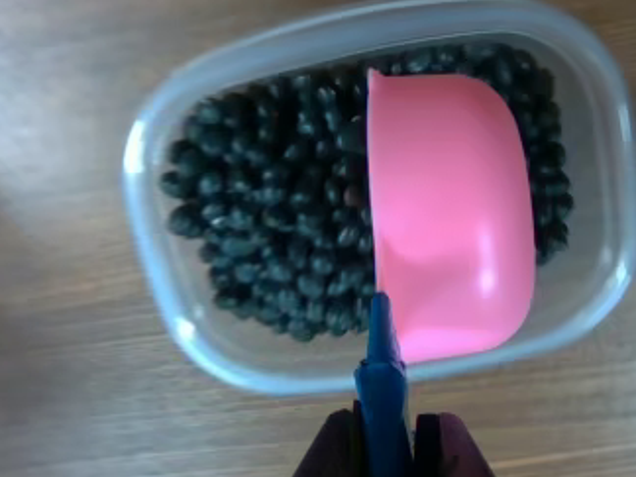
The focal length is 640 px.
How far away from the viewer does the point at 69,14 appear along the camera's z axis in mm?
264

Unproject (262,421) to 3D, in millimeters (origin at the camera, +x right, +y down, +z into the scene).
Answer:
(-26, 87, 315)

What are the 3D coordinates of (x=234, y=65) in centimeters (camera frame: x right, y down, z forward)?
(-2.4, -5.1, 19.2)

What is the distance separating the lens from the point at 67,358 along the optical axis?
0.317 m

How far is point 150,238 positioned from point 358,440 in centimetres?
14.4

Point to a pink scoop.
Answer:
(446, 212)

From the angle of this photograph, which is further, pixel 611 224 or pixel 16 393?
pixel 16 393

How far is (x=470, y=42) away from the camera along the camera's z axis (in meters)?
0.195

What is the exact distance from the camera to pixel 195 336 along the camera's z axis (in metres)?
0.222

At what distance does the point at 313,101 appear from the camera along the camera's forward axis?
0.671 ft

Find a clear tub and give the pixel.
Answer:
(611,252)

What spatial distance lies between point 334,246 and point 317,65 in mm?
59

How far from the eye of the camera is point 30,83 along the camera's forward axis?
0.276 metres

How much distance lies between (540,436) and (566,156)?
0.157 m

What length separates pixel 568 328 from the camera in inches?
8.16

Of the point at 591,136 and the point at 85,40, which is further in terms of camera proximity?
the point at 85,40

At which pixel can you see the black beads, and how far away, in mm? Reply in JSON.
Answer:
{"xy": [267, 212], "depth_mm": 210}

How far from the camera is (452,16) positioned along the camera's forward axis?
0.582ft

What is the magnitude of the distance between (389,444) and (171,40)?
0.220 metres

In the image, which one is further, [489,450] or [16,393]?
[16,393]
